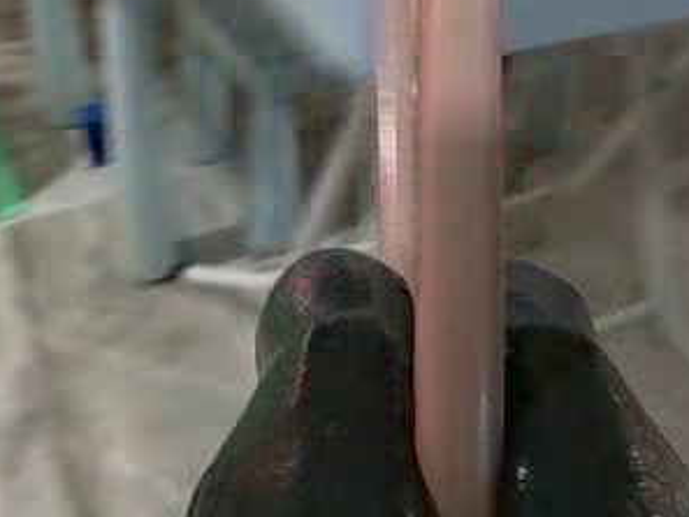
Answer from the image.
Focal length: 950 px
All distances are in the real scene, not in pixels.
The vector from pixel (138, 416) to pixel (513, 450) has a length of 1.045 m.
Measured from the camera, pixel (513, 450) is 0.063 m away.
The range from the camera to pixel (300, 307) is 0.079 m.
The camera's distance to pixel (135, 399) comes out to 1.084 m.
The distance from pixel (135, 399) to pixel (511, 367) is 1.055 m.
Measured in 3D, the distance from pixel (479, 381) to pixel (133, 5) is 1.003 m.
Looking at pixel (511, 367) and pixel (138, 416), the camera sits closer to pixel (511, 367).
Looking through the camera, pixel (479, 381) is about 0.064 m away.
